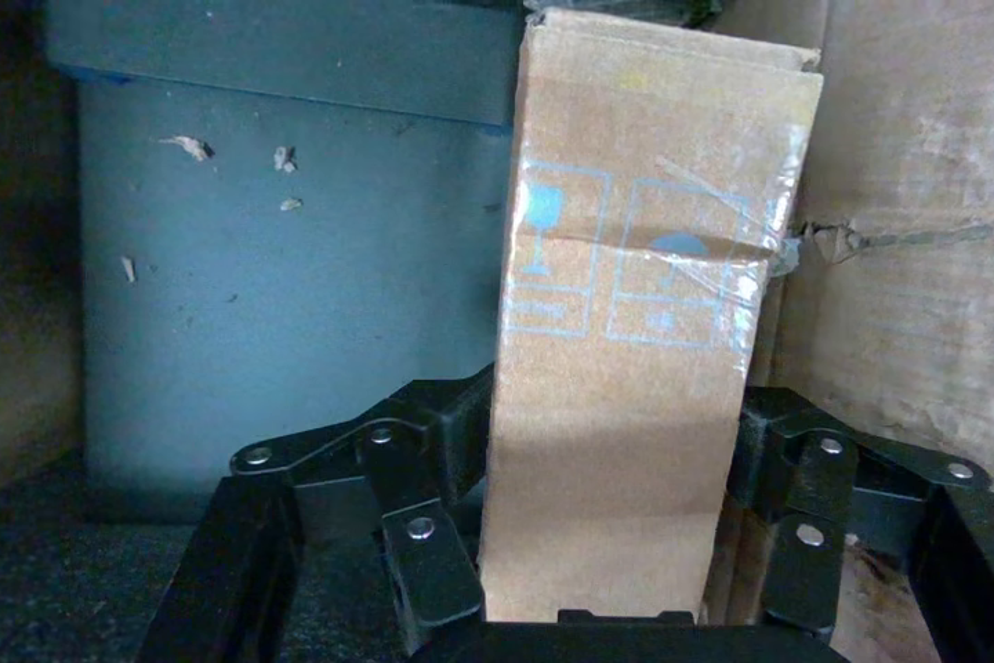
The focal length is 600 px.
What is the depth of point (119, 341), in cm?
24.3
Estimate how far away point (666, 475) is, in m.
0.12
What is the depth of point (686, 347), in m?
0.12
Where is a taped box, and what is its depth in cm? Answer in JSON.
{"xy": [664, 111], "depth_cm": 10.9}
